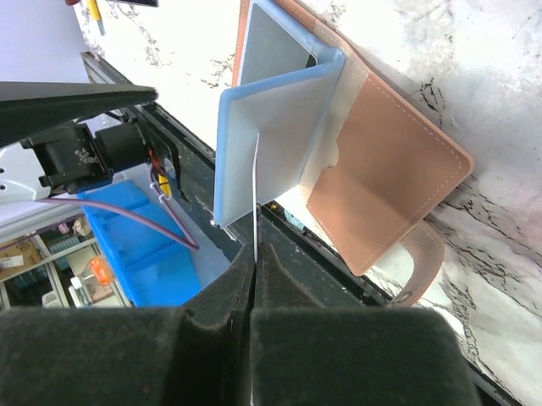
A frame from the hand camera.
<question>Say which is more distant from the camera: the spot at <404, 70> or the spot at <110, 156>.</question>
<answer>the spot at <110, 156></answer>
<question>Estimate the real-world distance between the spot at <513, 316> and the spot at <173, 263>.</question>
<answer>approximately 49.5 cm</answer>
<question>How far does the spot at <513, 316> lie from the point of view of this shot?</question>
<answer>approximately 14.5 cm</answer>
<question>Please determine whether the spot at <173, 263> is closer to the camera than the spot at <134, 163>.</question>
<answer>no</answer>
